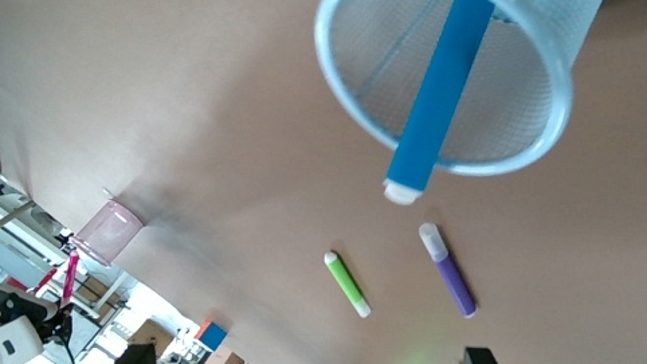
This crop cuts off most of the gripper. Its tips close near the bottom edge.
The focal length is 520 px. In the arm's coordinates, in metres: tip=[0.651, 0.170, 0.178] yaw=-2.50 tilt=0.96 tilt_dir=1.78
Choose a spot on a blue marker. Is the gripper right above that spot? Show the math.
Blue marker: pixel (444, 87)
Spot straight below the gripper: (449, 134)
Gap right in the image ≈ -0.004 m
Gap up in the image ≈ 0.031 m
Image right, in the arm's axes = (cos(yaw), sin(yaw)) = (cos(-2.50), sin(-2.50)) = (-0.801, -0.598)
Image up, in the arm's axes = (-sin(yaw), cos(yaw)) = (0.598, -0.801)
Move = gap right × image right + gap up × image up = -0.004 × (-0.801, -0.598) + 0.031 × (0.598, -0.801) = (0.022, -0.022) m
New position = tip + move = (0.651, 0.170) + (0.022, -0.022) = (0.673, 0.148) m
Distance to move = √(0.022² + (-0.022)²) = 0.031 m
Lined up (within 0.02 m)? 0.031 ≥ 0.02, so no
